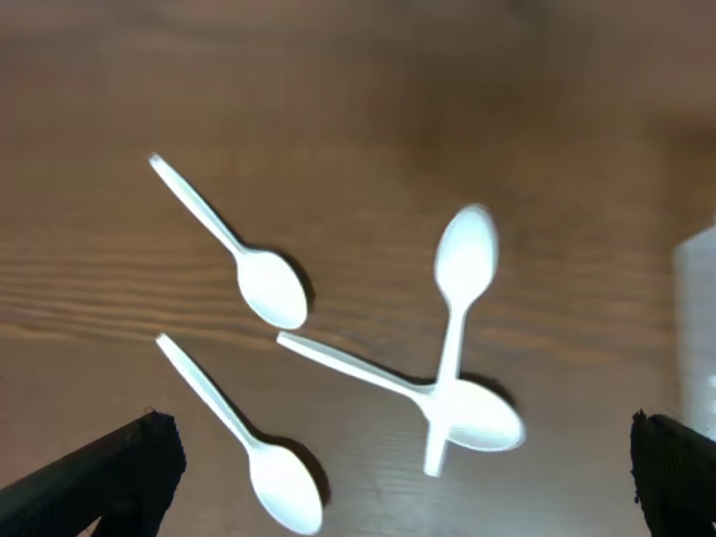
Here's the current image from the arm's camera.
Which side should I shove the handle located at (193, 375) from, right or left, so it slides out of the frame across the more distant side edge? left
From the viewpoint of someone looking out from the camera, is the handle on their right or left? left
